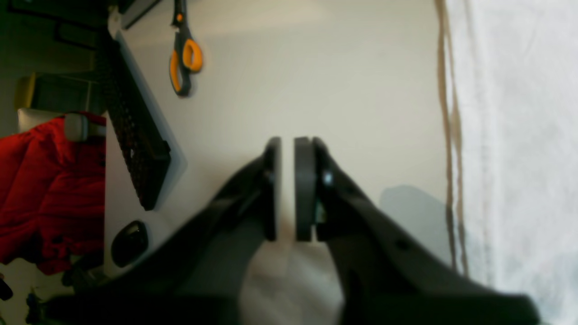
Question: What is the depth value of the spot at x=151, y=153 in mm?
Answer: Roughly 363 mm from the viewpoint.

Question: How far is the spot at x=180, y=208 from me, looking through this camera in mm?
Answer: I'd say 367 mm.

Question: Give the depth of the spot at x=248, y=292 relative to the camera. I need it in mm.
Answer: 274 mm or so.

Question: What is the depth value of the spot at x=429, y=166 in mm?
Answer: I'd say 167 mm.

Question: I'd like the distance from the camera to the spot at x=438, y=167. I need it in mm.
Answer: Looks like 163 mm.

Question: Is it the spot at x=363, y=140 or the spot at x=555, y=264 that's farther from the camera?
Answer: The farther one is the spot at x=363, y=140.

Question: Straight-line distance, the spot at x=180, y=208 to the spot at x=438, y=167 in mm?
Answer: approx 341 mm

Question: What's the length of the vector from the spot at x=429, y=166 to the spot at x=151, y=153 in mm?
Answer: I get 362 mm.

